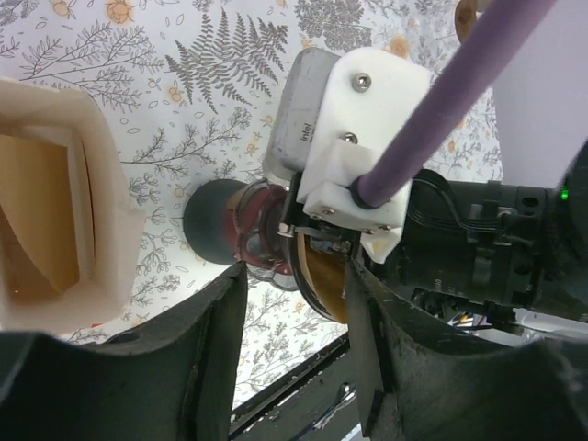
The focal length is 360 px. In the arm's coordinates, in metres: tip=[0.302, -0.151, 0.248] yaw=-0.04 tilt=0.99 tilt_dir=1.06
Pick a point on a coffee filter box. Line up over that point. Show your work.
Coffee filter box: at (72, 225)
Spot straight below the gripper: (155, 237)
Gap right in the image ~ -0.070 m
Gap up in the image ~ 0.013 m
Image right, in the arm's axes = (cos(yaw), sin(yaw)) = (cos(-0.04), sin(-0.04)) = (0.999, -0.040)
Image up, in the arm's axes = (-sin(yaw), cos(yaw)) = (0.040, 0.999)
Move = gap right * image right + gap up * image up = -0.070 * (0.999, -0.040) + 0.013 * (0.040, 0.999) = (-0.069, 0.016) m
Target = tip + move = (0.302, -0.151) + (-0.069, 0.016) = (0.233, -0.135) m
Distance to move = sqrt((-0.069)**2 + 0.016**2) = 0.071 m
Lined up already (within 0.02 m)? 0.071 >= 0.02, so no
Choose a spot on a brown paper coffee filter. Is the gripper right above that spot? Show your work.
Brown paper coffee filter: at (35, 192)
Spot straight below the gripper: (155, 237)
Gap right in the image ~ -0.093 m
Gap up in the image ~ 0.037 m
Image right, in the arm's axes = (cos(yaw), sin(yaw)) = (cos(-0.04), sin(-0.04)) = (0.999, -0.040)
Image up, in the arm's axes = (-sin(yaw), cos(yaw)) = (0.040, 0.999)
Move = gap right * image right + gap up * image up = -0.093 * (0.999, -0.040) + 0.037 * (0.040, 0.999) = (-0.091, 0.041) m
Target = tip + move = (0.302, -0.151) + (-0.091, 0.041) = (0.211, -0.110) m
Distance to move = sqrt((-0.091)**2 + 0.041**2) = 0.100 m
Lined up (within 0.02 m)? 0.100 >= 0.02, so no
